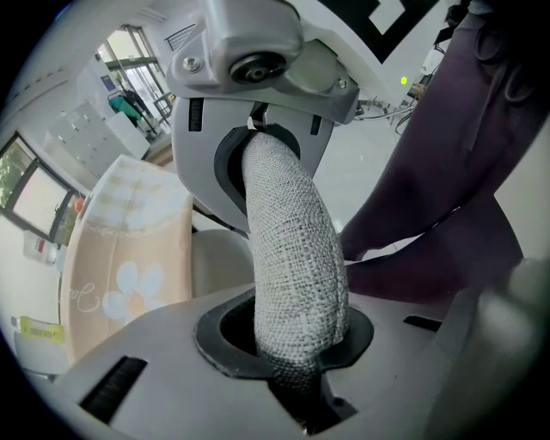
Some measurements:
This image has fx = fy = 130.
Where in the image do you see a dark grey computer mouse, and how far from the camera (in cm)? I can't spot any dark grey computer mouse.
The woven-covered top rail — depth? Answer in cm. 5.2 cm, roughly.
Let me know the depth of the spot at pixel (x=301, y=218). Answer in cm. It's 5.5 cm away.
